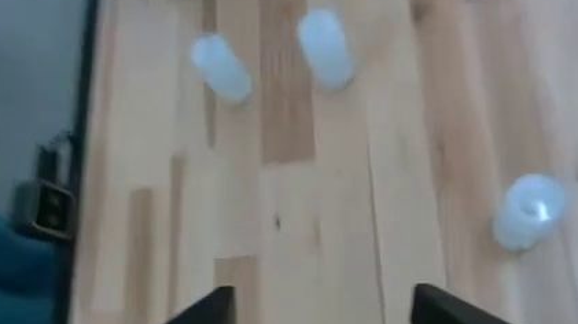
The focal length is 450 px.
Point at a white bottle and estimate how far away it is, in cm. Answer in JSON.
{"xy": [533, 207], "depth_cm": 24.8}
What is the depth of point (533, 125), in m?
0.317
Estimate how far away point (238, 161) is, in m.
0.386
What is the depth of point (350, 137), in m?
0.359
